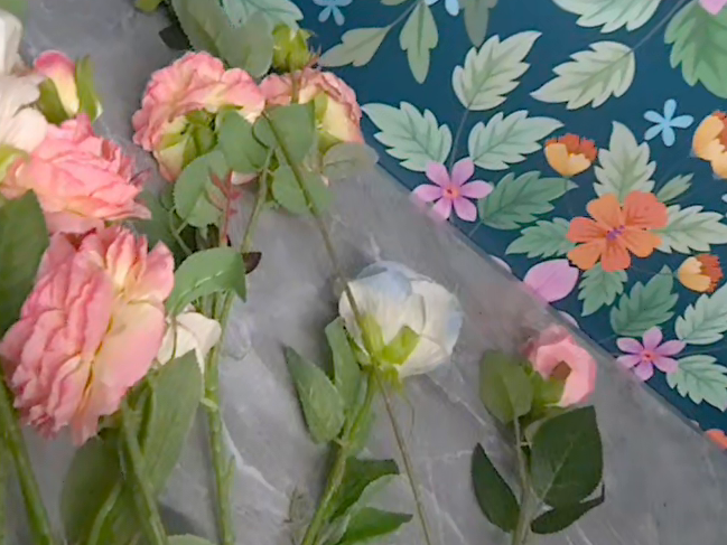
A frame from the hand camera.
### How far from the camera would you say the spot at (487, 397) is (mm)?
520

### How far from the camera would you say the spot at (446, 60) is (mm)?
556

### How far from the camera would you say the spot at (585, 456) is (mm)?
479

### How far from the camera would you say the spot at (618, 129) is (mm)?
570

### How far from the camera would you say the spot at (572, 461) is (mm)?
476

### How far from the camera would you say the spot at (364, 321) is (mm)?
435

### From the camera, how far is the spot at (102, 506) (mm)?
298

### Can you measure the spot at (487, 397) to the spot at (446, 60) (mm)?
231

